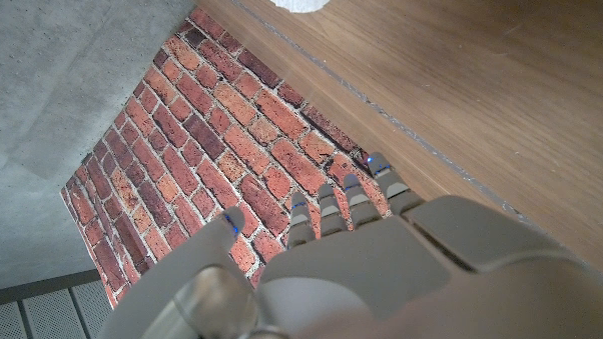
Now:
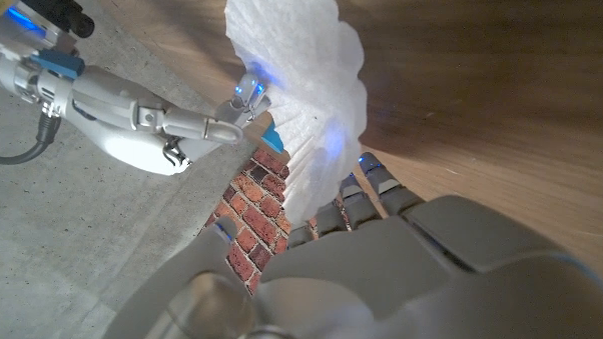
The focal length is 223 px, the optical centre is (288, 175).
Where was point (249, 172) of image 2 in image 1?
[184, 35]
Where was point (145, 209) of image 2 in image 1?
[47, 57]
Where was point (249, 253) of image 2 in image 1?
[184, 122]
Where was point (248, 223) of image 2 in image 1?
[183, 92]
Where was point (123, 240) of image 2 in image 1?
[24, 93]
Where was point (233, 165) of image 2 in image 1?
[165, 24]
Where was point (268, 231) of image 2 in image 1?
[204, 101]
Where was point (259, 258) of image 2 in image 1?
[194, 127]
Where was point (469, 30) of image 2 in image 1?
out of view
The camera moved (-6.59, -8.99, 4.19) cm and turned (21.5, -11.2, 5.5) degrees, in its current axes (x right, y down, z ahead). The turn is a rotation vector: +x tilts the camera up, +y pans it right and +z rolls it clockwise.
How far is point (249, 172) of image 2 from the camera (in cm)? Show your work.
Same point in image 1: (184, 35)
Lens distortion: small, but non-square pixels can throw off triangulation
Estimated depth ≈ 95.9 cm
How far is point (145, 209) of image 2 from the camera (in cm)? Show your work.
Same point in image 1: (47, 57)
Lens distortion: small, but non-square pixels can throw off triangulation
Estimated depth ≈ 85.1 cm
